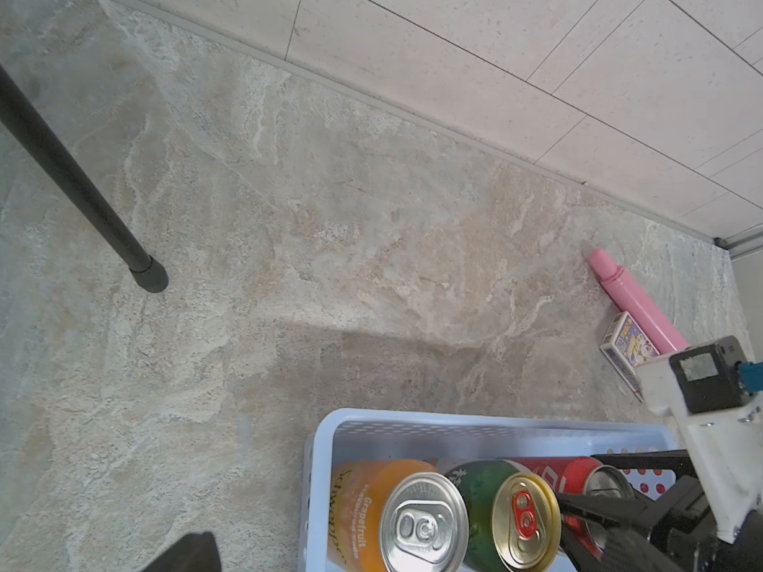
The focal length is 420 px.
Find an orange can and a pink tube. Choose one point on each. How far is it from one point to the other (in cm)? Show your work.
Orange can: pixel (398, 510), depth ≈ 20.9 cm
Pink tube: pixel (621, 287), depth ≈ 49.6 cm
Difference across the image ≈ 28.3 cm
Depth difference = 49.6 - 20.9 = 28.7 cm
Distance = √(difference across the image² + depth difference²) = √(28.3² + 28.7²) = 40.3 cm
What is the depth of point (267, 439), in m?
0.293
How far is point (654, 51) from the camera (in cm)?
40.2
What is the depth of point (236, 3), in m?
0.358
